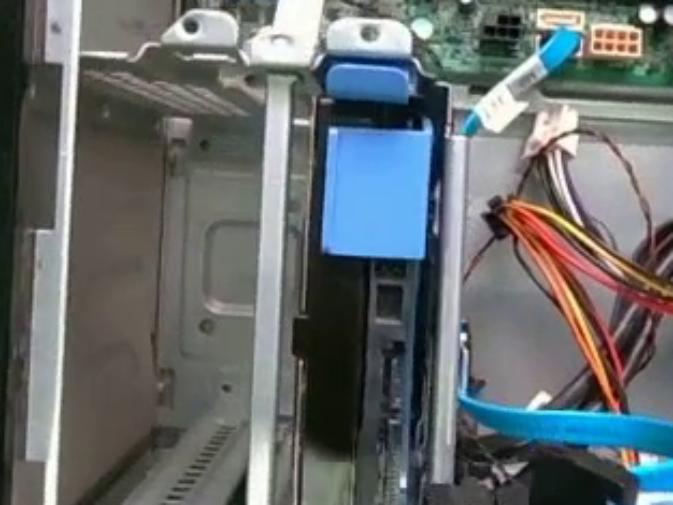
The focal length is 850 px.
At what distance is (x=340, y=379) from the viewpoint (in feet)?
0.607

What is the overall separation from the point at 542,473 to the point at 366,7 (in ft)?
0.734

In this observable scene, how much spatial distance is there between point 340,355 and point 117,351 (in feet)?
0.402

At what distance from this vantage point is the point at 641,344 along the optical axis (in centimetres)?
27.1

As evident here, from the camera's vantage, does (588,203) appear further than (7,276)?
Yes

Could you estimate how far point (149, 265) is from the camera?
1.064 ft

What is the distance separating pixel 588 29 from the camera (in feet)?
1.010

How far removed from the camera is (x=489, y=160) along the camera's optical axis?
327 millimetres

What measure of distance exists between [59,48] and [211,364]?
194 millimetres

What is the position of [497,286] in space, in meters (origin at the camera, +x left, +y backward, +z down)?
(-0.064, -0.333, 0.013)

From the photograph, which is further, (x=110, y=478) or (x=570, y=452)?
(x=110, y=478)

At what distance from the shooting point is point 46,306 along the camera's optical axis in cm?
17.4

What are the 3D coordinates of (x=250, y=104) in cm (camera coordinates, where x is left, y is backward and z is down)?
(2.6, -26.7, -4.7)

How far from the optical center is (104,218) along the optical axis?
27.1 cm

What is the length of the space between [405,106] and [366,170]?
18mm

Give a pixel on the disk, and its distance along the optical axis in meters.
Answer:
[377, 319], 0.185 meters

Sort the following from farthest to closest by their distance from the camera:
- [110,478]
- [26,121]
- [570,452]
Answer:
1. [110,478]
2. [26,121]
3. [570,452]

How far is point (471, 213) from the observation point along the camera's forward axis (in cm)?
32.6
